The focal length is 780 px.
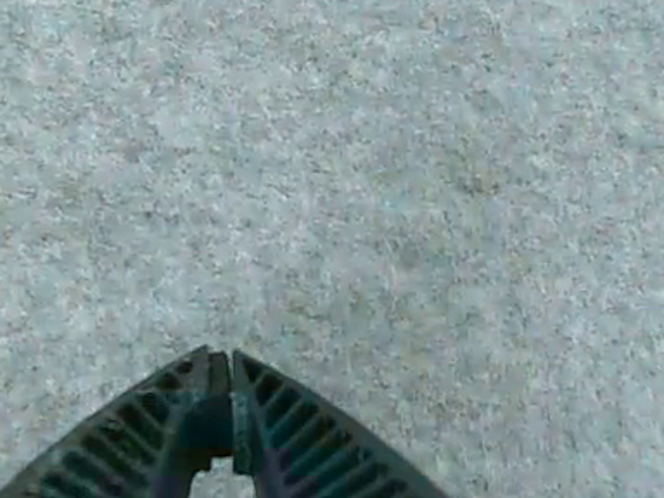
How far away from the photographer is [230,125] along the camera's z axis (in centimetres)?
21.0

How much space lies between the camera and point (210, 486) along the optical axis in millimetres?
171

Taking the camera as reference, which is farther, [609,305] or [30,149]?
[609,305]

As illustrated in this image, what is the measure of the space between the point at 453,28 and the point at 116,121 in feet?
0.35

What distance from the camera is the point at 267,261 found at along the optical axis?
19.8 cm

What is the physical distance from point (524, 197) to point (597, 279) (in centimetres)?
3.0

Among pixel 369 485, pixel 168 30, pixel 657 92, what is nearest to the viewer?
pixel 369 485

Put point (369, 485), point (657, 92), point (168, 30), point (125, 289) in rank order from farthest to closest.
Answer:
point (657, 92)
point (168, 30)
point (125, 289)
point (369, 485)

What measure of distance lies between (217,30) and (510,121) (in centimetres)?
8.9

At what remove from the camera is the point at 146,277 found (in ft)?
0.61

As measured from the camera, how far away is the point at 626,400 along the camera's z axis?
210 millimetres

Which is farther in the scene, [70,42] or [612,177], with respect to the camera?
[612,177]

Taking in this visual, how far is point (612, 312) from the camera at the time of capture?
219mm

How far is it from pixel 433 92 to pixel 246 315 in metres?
0.09

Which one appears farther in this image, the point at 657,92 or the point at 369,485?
the point at 657,92

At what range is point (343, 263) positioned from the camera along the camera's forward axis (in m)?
0.20

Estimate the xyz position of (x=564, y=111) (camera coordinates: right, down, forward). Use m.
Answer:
(0.069, -0.041, 0.243)

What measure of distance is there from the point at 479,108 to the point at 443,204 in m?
0.04

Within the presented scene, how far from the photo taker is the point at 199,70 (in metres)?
0.21

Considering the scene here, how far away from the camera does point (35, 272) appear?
0.586 feet

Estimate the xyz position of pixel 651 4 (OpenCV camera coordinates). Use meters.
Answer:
(0.105, -0.081, 0.271)

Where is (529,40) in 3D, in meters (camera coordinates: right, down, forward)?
(0.061, -0.064, 0.250)

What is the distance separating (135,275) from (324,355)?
0.05 metres
